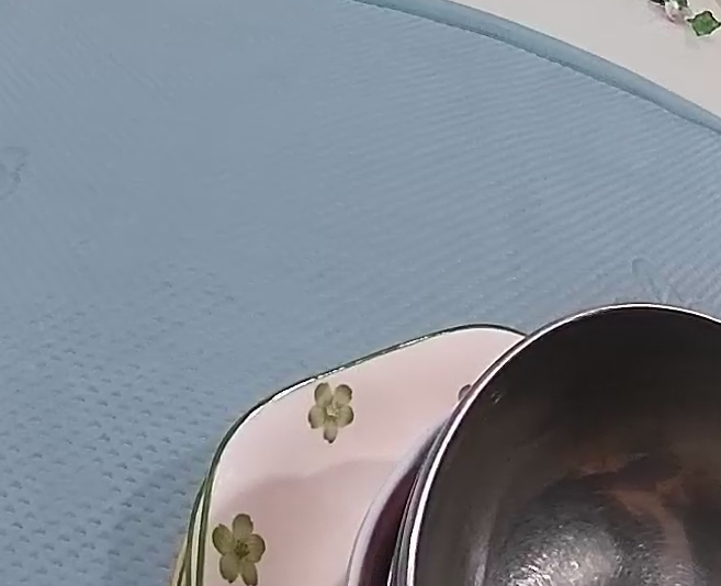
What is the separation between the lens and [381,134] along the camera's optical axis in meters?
0.322

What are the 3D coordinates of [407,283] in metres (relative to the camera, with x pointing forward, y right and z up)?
(0.269, 0.019, 0.004)

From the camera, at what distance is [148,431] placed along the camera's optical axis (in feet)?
0.686

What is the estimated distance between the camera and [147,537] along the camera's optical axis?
0.189m

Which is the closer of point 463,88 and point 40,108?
point 40,108

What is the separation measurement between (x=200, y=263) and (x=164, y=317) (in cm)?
2.8

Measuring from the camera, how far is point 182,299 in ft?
0.796

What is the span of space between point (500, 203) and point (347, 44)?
0.133 meters

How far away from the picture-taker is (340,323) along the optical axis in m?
0.250

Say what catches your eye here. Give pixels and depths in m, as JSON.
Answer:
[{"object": "pale blue quilted mat", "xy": [247, 202], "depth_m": 0.277}]

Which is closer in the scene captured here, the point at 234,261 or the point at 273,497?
the point at 273,497

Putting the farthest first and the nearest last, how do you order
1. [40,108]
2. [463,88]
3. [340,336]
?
[463,88] → [40,108] → [340,336]

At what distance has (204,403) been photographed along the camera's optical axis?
0.219 m

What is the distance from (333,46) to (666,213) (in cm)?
20.0

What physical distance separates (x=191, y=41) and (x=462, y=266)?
0.192 metres

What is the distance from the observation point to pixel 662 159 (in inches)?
14.95

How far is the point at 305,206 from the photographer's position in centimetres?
28.2

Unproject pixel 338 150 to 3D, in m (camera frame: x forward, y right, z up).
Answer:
(0.308, -0.008, 0.066)
